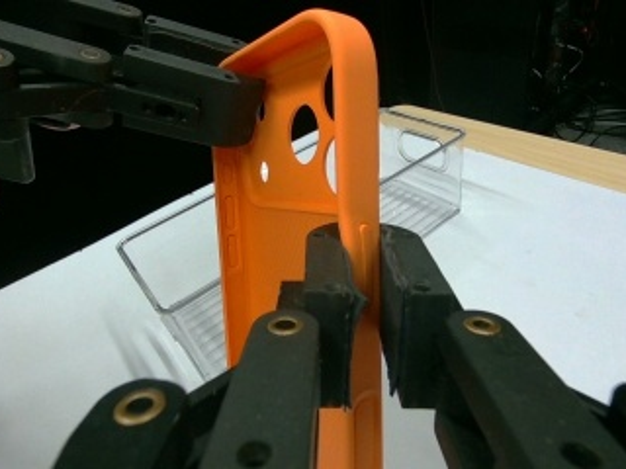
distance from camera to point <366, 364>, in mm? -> 90 millimeters.
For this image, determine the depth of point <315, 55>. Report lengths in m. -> 0.094 meters.
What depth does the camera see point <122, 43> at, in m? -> 0.145 meters.
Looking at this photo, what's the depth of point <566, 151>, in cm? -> 43.9 centimeters.
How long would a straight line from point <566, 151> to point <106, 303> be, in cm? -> 47.1 centimeters.
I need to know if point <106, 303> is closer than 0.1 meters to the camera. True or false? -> False.
